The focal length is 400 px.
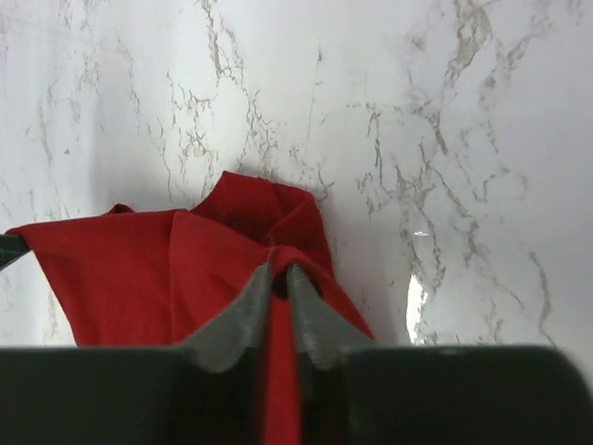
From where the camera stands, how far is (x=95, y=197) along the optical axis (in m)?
0.35

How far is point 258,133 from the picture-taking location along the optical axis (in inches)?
8.95

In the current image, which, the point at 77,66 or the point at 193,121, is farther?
the point at 77,66

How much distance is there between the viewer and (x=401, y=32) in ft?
0.56

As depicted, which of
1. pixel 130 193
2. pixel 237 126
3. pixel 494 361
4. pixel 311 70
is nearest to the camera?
pixel 494 361

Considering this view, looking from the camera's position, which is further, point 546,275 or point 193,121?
point 193,121

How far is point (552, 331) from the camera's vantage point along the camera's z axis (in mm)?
145

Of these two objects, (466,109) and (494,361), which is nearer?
(494,361)

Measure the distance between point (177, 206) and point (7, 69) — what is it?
0.38 metres

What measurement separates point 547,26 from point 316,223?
0.12m

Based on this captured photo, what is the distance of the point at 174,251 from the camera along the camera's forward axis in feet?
0.76

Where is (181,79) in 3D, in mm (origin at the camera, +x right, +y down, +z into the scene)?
(-78, -98, 268)

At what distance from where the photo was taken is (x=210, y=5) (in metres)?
0.25

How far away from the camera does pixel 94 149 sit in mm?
350

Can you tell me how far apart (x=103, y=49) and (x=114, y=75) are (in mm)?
31

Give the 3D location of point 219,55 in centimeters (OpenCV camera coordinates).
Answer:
(-4.7, -10.3, 24.3)

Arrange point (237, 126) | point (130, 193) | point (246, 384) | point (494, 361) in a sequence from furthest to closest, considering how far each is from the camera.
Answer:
point (130, 193) > point (237, 126) > point (246, 384) > point (494, 361)

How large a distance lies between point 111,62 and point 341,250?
261 mm

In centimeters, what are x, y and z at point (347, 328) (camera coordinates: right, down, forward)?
(1.1, 2.4, 9.0)

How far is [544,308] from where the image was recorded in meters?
0.15

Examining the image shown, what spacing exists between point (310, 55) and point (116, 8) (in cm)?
20.8

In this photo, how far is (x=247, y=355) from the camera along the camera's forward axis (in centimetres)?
7.5

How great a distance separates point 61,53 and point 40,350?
1.454 ft
